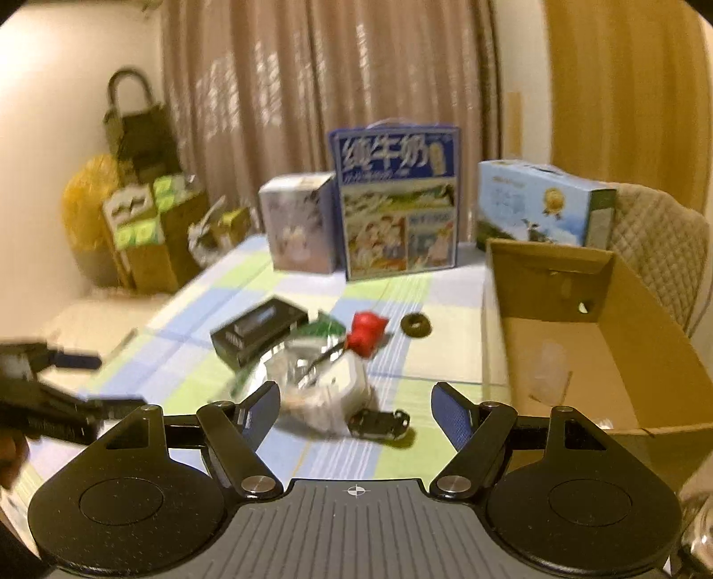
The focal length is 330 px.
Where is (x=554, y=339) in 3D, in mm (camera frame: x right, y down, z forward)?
(290, 46, 426)

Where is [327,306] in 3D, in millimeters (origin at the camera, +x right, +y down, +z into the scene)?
(-47, -3, 560)

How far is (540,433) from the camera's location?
0.078 meters

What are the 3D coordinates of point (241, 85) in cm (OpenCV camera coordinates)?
(-60.0, -117.1, 139.5)

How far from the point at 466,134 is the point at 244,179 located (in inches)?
46.26

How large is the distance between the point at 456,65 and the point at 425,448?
58.18 inches

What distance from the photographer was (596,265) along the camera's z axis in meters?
0.390

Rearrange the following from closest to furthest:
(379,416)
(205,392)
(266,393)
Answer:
(266,393) → (379,416) → (205,392)

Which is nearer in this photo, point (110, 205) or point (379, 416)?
point (379, 416)

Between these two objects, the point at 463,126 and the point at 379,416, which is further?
the point at 463,126

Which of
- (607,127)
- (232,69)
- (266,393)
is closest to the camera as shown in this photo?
(266,393)

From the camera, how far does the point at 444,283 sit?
0.591 meters

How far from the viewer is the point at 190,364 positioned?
45.1 cm

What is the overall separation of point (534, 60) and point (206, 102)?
66.15 inches

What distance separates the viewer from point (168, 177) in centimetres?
133.8

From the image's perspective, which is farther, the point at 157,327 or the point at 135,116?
the point at 135,116

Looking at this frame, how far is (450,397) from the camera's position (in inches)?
4.19

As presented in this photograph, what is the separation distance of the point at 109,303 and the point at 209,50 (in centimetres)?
144.1

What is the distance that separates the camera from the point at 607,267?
1.265 ft

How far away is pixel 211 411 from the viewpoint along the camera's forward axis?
0.086 m

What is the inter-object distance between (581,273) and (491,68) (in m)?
1.198

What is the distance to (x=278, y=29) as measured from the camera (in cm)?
118.7

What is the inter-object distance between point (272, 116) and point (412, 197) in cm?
131.6
